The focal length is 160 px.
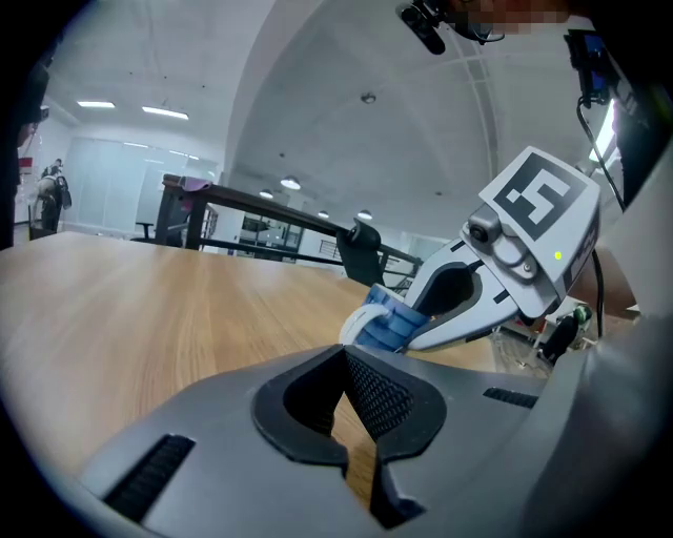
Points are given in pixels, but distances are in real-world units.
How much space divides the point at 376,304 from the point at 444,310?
0.086 m

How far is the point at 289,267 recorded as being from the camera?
65.1 centimetres

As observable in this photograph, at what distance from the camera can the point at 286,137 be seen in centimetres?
306.4

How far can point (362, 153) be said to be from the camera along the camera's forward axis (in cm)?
334.7

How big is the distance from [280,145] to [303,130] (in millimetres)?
927

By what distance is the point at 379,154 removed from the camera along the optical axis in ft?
10.636

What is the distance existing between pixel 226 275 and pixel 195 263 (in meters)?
0.119

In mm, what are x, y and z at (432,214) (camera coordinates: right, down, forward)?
(3143, -1741, 4800)

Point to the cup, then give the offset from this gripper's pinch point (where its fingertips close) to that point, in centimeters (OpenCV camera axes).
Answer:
[380,324], offset (3.2, 0.4, 3.8)

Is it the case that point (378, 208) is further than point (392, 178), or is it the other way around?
point (378, 208)

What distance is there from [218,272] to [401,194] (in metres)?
5.508

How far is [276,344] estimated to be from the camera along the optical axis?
183 millimetres

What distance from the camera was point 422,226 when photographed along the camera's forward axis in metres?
5.328

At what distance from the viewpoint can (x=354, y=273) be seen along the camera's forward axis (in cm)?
86.8

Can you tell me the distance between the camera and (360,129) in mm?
2598

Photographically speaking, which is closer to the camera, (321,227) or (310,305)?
(310,305)

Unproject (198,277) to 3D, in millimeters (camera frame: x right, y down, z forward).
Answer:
(-307, 26, 276)

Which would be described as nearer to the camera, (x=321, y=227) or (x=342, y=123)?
(x=321, y=227)
